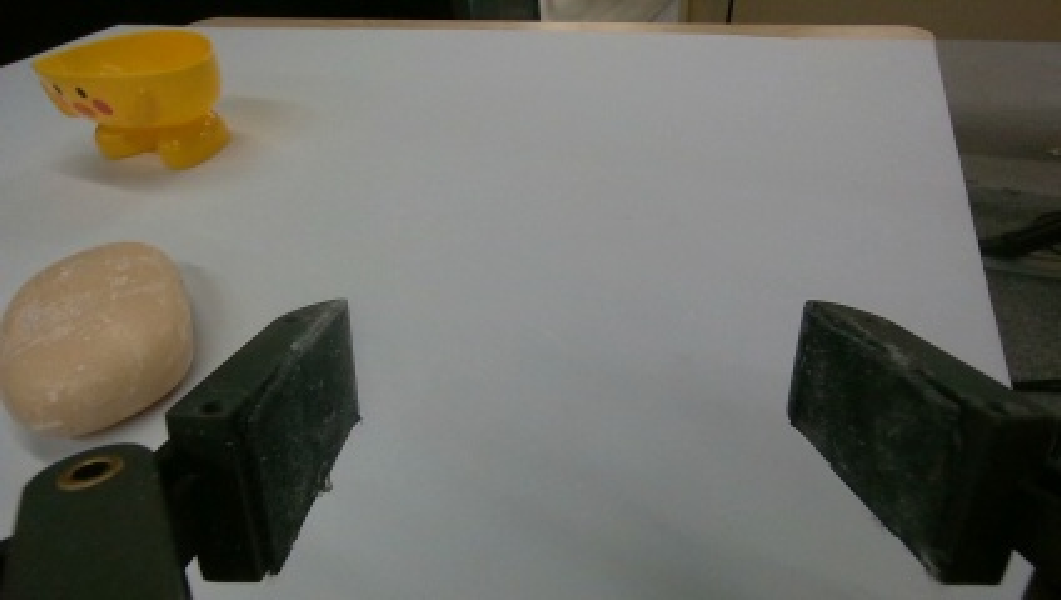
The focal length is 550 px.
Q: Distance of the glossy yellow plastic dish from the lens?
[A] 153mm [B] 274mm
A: [B]
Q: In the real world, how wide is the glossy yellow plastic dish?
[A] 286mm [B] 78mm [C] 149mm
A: [B]
